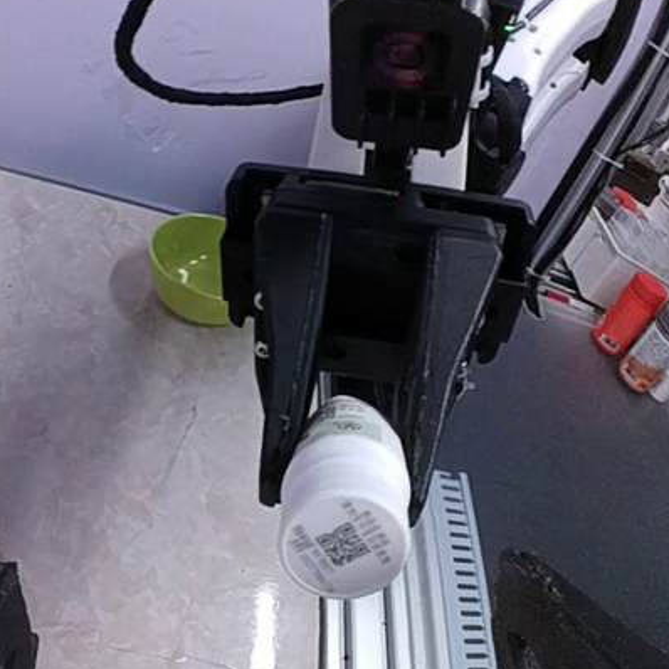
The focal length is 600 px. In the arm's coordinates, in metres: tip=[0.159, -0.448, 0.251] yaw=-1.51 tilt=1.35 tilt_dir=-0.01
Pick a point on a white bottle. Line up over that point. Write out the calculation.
White bottle: at (343, 535)
Going straight down, the gripper lands: below the picture
Error right in the picture: about 0.015 m
Error up in the picture: about 0.012 m
Picture right, in the arm's axes = (cos(yaw), sin(yaw)) = (cos(-1.51), sin(-1.51)) = (0.061, -0.998)
Picture up, in the arm's axes = (-sin(yaw), cos(yaw)) = (0.998, 0.061)
Move = error right * picture right + error up * picture up = 0.015 * (0.061, -0.998) + 0.012 * (0.998, 0.061) = (0.013, -0.014) m
Target = tip + move = (0.159, -0.448) + (0.013, -0.014) = (0.172, -0.462) m
Distance to move = sqrt(0.013^2 + (-0.014)^2) = 0.019 m
Lined up already (within 0.02 m)? 0.019 < 0.02, so yes
